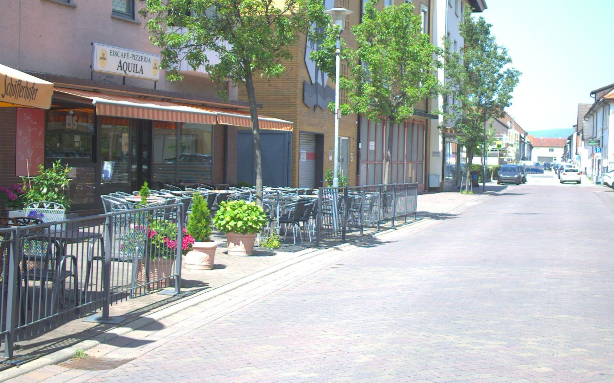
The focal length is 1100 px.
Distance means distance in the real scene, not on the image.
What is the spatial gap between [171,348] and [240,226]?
719cm

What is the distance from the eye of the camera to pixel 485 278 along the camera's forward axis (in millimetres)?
14365

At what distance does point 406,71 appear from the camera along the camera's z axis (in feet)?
101

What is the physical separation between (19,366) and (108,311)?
256 cm

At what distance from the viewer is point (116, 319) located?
1038cm

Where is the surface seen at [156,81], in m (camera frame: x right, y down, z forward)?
(-3.60, -2.57, 26.60)

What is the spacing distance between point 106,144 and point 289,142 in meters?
12.9

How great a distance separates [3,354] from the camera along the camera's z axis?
8705 mm

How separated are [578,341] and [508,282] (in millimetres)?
4271

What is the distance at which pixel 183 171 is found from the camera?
28034mm

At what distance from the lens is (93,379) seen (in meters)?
8.18

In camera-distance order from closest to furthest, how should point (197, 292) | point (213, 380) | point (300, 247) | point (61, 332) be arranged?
point (213, 380) < point (61, 332) < point (197, 292) < point (300, 247)

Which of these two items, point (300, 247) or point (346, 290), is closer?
point (346, 290)

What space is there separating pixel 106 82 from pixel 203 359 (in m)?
14.6

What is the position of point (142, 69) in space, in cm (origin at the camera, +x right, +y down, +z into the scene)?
(-362, -263, 2441)

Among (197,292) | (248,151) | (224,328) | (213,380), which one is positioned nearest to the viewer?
(213,380)

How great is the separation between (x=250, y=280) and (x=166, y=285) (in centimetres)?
151

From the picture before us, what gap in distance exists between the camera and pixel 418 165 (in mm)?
51529

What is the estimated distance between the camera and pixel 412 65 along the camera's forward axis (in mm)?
30749

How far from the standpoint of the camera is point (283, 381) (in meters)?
7.90

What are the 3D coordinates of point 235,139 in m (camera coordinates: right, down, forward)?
(-1.98, -1.36, 31.00)

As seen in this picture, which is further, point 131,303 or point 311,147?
point 311,147

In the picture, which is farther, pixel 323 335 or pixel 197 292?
pixel 197 292
